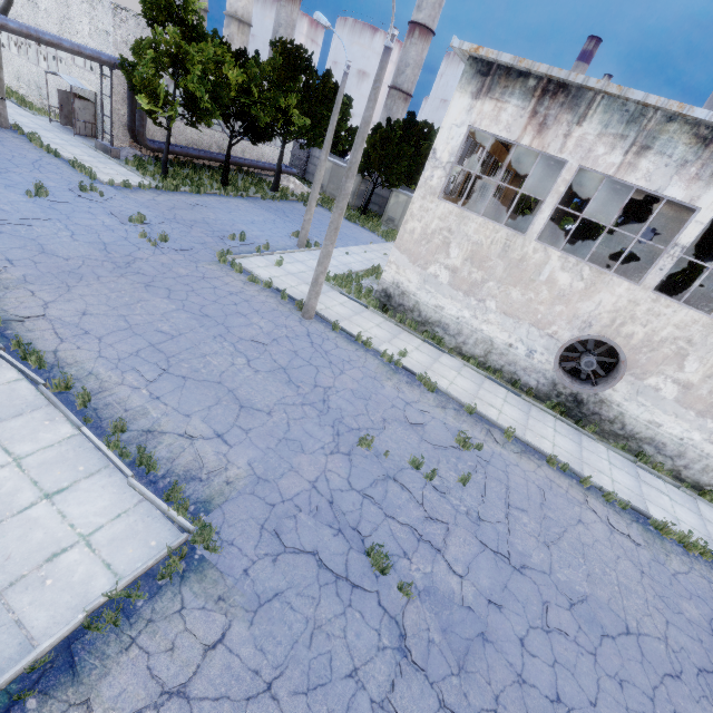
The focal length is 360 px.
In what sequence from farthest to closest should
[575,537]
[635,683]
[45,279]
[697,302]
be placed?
[697,302] → [45,279] → [575,537] → [635,683]

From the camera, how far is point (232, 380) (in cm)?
955

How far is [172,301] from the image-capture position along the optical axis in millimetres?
11703

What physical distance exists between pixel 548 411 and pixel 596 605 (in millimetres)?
7629

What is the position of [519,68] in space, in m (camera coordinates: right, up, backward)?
(5.39, 9.50, -11.77)

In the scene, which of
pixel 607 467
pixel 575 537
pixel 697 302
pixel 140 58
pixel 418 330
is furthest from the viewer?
pixel 697 302

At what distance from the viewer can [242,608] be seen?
544 cm

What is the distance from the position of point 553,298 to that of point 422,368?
5540mm

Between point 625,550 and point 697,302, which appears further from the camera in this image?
point 697,302

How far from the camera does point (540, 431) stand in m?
12.8

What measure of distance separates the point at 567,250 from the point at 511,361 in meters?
18.7

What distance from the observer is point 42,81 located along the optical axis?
1041 inches

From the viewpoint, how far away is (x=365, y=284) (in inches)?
741

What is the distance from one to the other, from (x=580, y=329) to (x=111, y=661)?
1523cm

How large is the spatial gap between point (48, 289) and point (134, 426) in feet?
19.5

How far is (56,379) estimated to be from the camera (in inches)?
289

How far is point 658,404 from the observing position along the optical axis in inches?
504

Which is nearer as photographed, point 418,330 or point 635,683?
point 635,683

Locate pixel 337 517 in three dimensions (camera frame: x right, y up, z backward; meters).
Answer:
(-0.40, -3.27, -7.25)

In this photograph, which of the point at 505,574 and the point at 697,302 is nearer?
the point at 505,574

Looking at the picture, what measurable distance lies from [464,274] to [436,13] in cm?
8440

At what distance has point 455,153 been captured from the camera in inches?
534

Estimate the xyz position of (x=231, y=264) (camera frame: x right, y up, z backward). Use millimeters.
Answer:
(-5403, 3962, -15367)
